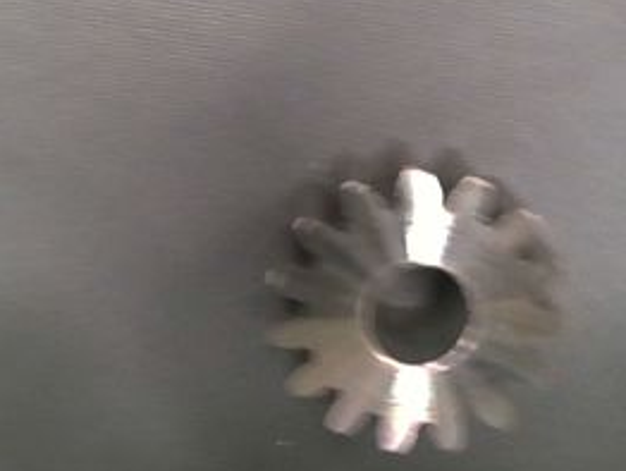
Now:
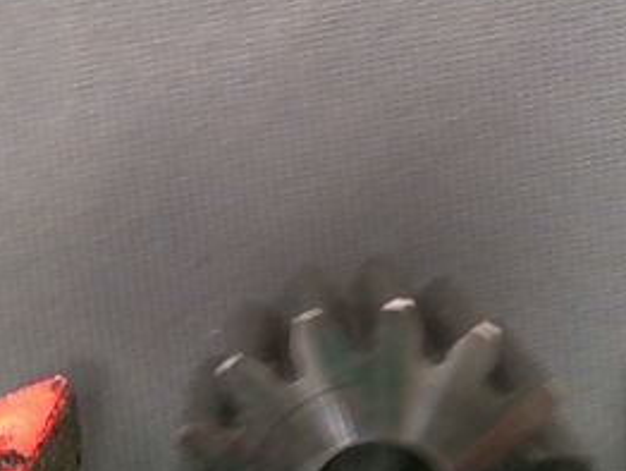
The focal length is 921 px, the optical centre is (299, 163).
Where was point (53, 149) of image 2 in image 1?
out of view
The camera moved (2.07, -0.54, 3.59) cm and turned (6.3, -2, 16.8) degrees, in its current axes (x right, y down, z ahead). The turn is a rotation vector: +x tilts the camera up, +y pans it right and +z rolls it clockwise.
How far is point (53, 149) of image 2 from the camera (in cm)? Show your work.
In image 1: out of view, so can't triangulate
Depth by eye ≈ 10.9 cm
